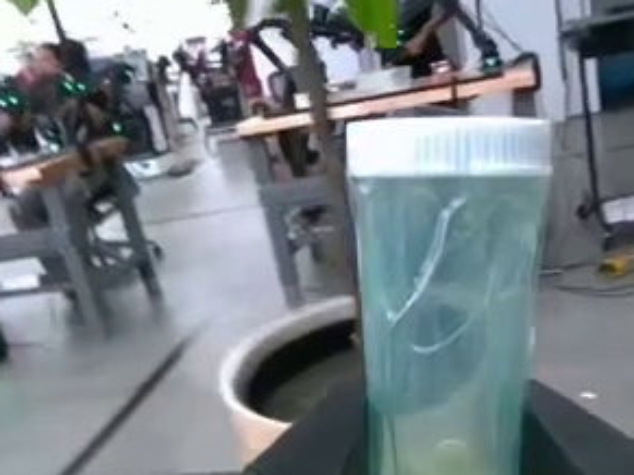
Question: If someone claimed the white cap near (406, 144) is smaller than the pale teal bottle near (449, 173), would they be in error?
Answer: no

Question: Is this statement false or true: the pale teal bottle near (449, 173) is larger than the white cap near (406, 144) in real life?
Answer: true

Question: If the robot turns its camera a little to the right, does the pale teal bottle near (449, 173) move toward the middle of the view?
Answer: yes

